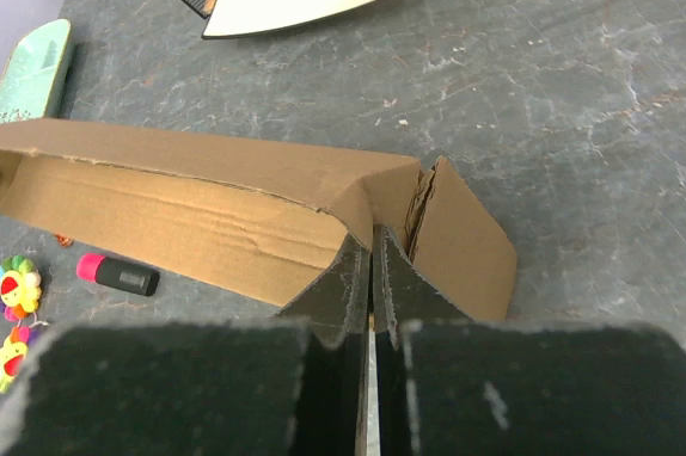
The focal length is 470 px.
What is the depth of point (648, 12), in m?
0.33
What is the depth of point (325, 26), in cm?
46.0
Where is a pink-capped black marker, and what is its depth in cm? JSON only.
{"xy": [110, 271], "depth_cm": 45.8}
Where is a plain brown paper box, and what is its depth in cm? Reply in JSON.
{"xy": [251, 217], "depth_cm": 21.2}
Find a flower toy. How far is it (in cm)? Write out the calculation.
Location: (19, 282)
Opposite edges: (20, 256), (20, 319)
Size in the image = 319 - 256 = 63 px
True size ≈ 6.9 cm
Depth = focal length · true size / size in the image = 470 · 6.9 / 63 = 51.5 cm
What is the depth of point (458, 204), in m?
0.20
